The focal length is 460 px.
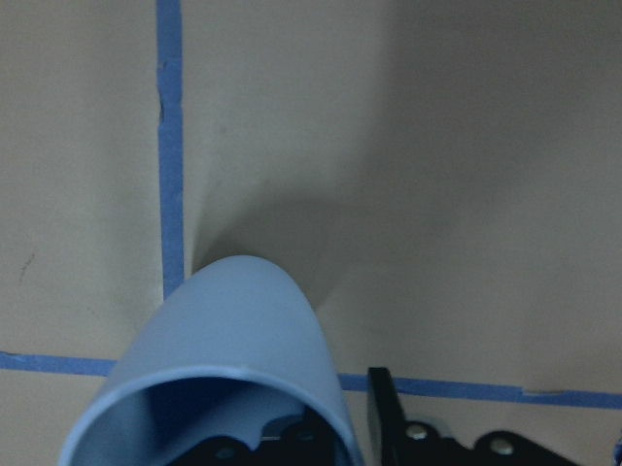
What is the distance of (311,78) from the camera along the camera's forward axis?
202 millimetres

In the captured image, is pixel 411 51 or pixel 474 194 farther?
pixel 474 194

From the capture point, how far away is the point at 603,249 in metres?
0.234

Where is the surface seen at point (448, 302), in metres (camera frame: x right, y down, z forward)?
(0.070, 0.038, 0.245)

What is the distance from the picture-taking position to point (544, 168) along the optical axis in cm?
21.8

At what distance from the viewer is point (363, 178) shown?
0.720ft

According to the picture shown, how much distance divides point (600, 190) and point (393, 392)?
0.157 metres

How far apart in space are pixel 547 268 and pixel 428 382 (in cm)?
9.2

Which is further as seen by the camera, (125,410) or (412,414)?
(412,414)

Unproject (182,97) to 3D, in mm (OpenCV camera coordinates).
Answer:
(-62, -61, 206)

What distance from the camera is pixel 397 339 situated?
254mm

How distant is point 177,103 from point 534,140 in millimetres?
166

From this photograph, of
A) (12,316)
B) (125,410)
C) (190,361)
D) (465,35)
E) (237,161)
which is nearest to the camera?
(190,361)

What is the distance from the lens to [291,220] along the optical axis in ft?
0.746

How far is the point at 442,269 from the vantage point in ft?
0.780

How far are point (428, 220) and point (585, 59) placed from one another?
0.098 m

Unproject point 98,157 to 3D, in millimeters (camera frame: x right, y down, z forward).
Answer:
(-105, -35, 216)

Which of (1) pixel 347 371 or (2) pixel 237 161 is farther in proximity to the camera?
(1) pixel 347 371

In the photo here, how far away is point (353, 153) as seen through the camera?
21.5 centimetres

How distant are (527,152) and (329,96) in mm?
97

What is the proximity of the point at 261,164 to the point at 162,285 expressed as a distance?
8.6 centimetres

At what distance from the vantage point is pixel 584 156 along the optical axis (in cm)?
21.6

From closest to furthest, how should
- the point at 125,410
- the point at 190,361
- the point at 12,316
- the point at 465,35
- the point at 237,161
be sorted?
the point at 190,361
the point at 125,410
the point at 465,35
the point at 237,161
the point at 12,316
